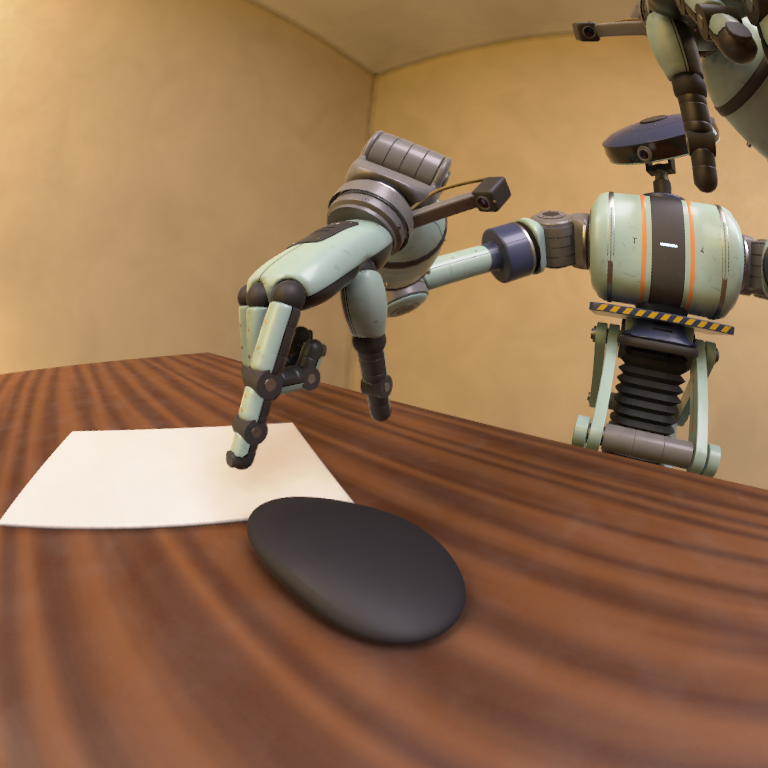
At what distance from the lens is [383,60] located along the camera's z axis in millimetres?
2071

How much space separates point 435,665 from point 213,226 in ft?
6.806

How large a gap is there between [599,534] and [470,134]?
2514 millimetres

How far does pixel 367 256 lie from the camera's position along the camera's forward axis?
207 mm

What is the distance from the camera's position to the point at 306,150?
2030 millimetres

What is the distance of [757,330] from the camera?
1.132m

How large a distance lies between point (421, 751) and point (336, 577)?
0.295 feet

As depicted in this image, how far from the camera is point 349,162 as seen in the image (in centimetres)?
235.7

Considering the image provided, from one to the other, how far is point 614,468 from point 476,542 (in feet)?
0.786

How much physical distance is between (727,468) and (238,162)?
3232mm

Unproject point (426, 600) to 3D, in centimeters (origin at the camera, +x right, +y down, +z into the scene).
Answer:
(2.0, 10.2, 14.9)

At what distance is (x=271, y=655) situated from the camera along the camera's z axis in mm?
122

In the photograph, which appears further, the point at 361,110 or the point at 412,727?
the point at 361,110

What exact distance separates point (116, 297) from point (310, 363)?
67.75 inches

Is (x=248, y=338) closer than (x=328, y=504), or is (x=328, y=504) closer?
(x=248, y=338)

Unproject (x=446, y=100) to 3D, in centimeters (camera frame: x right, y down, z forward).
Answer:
(44.7, -202.8, 200.1)

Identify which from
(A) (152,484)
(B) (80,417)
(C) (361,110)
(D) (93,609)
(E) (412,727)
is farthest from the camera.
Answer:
(C) (361,110)

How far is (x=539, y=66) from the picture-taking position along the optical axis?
155.9 cm

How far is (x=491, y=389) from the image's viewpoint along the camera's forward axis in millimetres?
2143

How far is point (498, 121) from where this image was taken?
1.826 m

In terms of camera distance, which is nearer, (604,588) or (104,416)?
(604,588)

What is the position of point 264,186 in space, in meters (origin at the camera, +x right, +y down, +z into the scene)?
(-0.720, -1.189, 1.869)

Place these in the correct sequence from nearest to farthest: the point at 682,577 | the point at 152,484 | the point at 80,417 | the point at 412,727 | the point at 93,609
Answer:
the point at 412,727
the point at 93,609
the point at 682,577
the point at 152,484
the point at 80,417
